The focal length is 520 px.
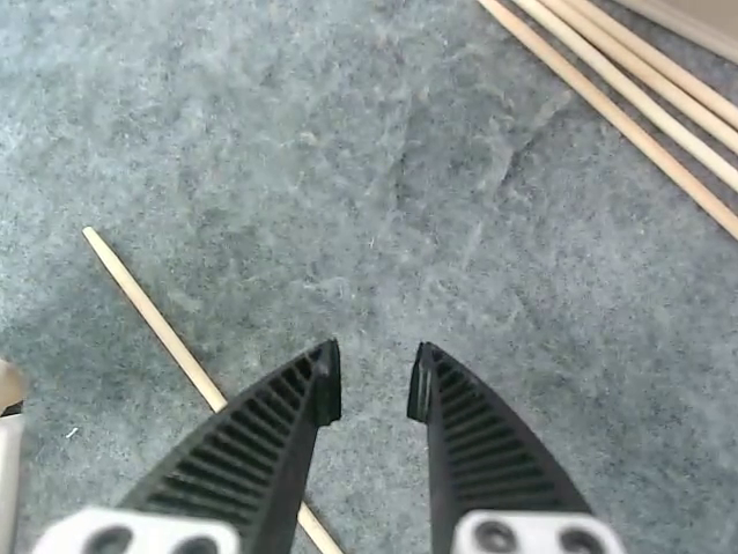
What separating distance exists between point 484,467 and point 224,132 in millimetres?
169

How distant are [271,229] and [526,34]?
0.414ft

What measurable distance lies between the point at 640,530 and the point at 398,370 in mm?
102

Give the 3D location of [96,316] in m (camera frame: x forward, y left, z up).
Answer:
(0.206, 0.106, -0.015)

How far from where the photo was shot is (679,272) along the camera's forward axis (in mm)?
192

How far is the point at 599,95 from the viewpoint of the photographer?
0.655ft

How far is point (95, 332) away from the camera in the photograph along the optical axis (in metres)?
0.206

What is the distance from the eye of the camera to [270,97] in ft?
0.689

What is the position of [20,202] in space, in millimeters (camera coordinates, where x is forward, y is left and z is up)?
(213, 140, 30)

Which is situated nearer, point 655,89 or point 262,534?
point 262,534

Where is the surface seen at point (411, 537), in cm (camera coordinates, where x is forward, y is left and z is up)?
(18.8, -1.5, -9.4)

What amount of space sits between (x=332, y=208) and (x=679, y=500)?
165 millimetres

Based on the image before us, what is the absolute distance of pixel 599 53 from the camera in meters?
0.201

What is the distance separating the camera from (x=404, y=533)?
0.189 metres

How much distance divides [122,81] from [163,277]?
83 mm

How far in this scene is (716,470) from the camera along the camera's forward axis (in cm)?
18.4

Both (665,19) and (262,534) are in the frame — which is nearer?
(262,534)

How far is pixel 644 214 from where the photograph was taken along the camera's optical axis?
0.195 metres

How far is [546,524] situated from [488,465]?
0.015 metres

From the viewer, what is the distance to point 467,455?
9.3cm
